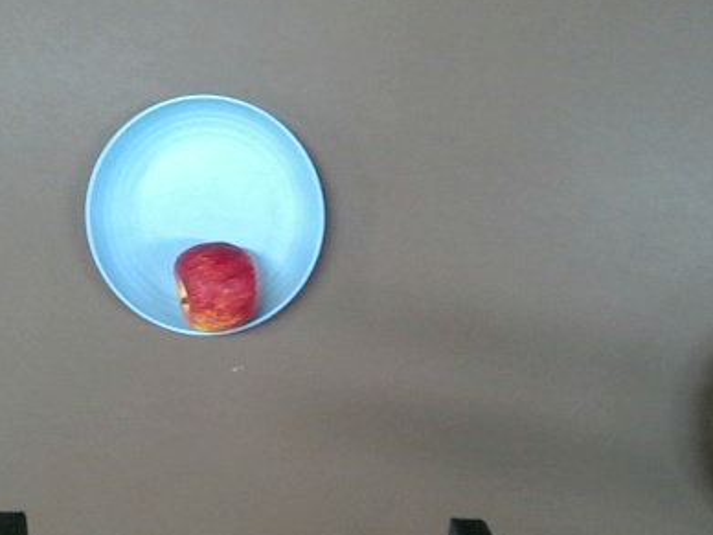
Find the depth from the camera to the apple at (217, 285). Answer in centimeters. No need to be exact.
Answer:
55 cm
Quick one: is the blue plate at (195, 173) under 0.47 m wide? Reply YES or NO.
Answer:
YES
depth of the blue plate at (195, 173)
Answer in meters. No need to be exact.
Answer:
0.61 m
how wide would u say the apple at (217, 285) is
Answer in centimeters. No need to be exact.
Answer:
7 cm
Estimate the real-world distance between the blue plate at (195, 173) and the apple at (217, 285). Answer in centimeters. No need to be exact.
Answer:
11 cm
